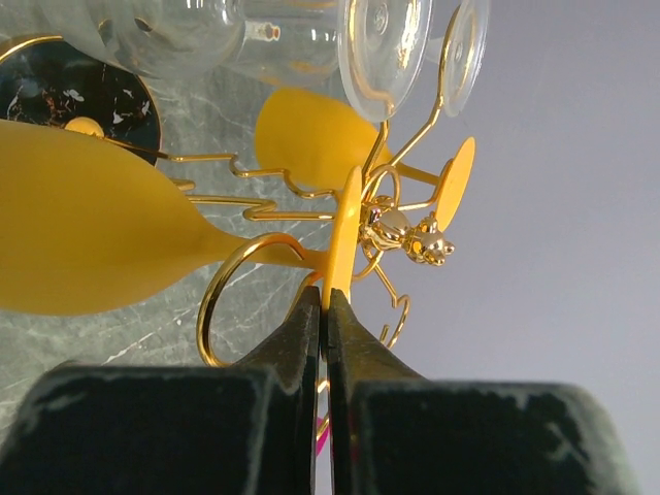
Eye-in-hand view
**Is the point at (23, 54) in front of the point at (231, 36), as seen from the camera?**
no

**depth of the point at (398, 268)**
85.9 centimetres

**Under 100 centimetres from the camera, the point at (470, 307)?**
yes

